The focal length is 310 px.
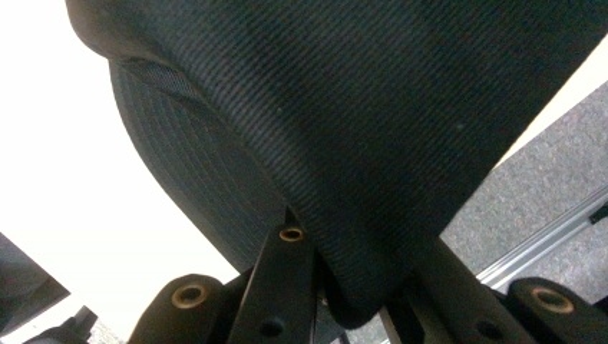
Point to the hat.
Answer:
(344, 108)

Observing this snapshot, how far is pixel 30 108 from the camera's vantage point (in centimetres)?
25.7

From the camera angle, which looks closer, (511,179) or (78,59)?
(78,59)

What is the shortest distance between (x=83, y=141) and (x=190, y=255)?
0.446ft

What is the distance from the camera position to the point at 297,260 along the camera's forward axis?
0.232ft

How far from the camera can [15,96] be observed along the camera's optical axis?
25.4 cm

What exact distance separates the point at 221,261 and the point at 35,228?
16.5 cm

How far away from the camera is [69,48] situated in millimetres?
252

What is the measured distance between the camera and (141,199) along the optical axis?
0.279 meters

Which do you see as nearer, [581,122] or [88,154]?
[88,154]

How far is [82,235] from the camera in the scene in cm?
28.0

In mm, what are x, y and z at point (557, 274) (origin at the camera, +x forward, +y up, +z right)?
(1050, -350, 861)

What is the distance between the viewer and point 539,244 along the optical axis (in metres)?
1.021

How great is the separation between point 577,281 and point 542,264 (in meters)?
0.153

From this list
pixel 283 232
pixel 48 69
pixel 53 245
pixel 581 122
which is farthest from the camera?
pixel 581 122

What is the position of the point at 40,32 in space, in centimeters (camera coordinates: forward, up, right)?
(24.8, 11.2, -21.0)

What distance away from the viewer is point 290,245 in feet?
0.251

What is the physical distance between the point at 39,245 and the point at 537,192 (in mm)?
1213
